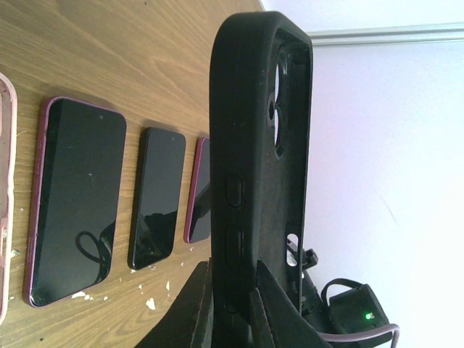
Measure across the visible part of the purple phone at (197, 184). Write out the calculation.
Real size ≈ 13.9 cm
Opposite edges: (197, 142), (197, 241)
Size in the image = 241 − 142 = 99 px
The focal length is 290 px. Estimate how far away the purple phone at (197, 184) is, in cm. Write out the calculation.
Distance = focal length × real size ÷ size in the image = 290 × 13.9 ÷ 99 = 40.7 cm
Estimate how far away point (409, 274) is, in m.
0.643
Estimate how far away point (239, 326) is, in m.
0.072
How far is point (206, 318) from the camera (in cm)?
6.5
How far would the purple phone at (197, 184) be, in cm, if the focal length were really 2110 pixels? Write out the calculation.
Distance = focal length × real size ÷ size in the image = 2110 × 13.9 ÷ 99 = 296.3 cm
